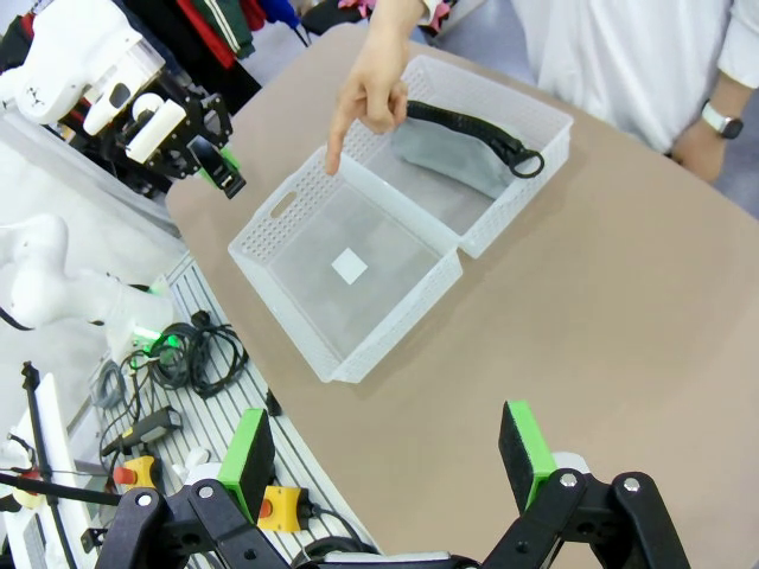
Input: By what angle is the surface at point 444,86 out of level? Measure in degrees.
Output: 78
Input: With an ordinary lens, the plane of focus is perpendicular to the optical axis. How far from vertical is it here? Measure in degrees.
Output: 56
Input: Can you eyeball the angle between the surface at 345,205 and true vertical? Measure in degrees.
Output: 88
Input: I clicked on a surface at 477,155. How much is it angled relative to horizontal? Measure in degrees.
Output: 63
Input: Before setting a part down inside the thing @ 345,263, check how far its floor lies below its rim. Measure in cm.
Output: 7
